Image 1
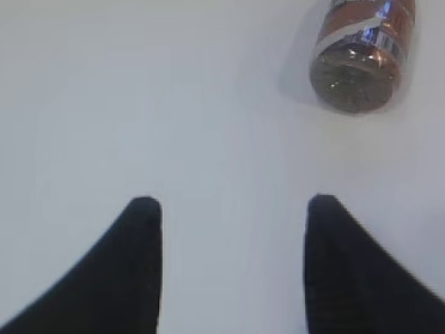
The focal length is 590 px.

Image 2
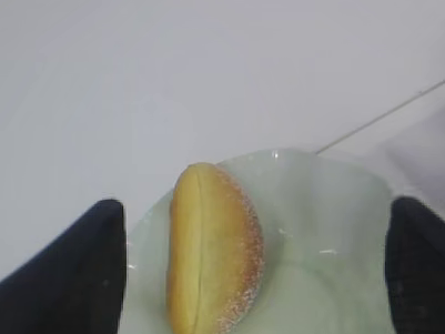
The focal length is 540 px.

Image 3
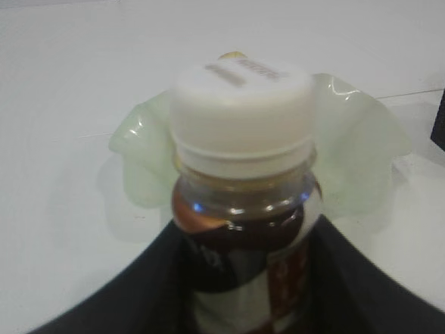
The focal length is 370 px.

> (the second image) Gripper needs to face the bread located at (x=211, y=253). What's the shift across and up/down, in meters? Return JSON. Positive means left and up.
{"left_m": 0.025, "up_m": -0.146}
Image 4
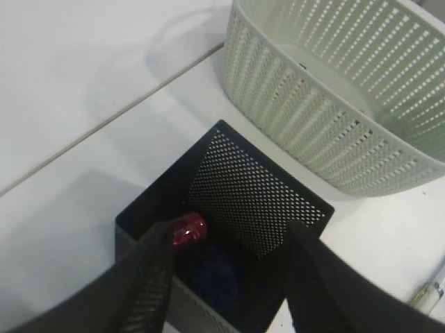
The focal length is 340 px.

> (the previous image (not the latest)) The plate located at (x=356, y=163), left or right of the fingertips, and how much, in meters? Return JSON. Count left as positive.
{"left_m": -0.087}
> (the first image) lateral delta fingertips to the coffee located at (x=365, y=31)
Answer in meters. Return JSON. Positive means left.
{"left_m": -0.085}
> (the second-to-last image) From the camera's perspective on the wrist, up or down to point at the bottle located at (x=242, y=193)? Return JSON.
{"result": "up"}
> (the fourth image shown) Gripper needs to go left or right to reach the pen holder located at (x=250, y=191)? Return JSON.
{"result": "right"}
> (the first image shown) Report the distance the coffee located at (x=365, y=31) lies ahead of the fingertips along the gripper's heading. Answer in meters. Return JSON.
{"result_m": 0.250}
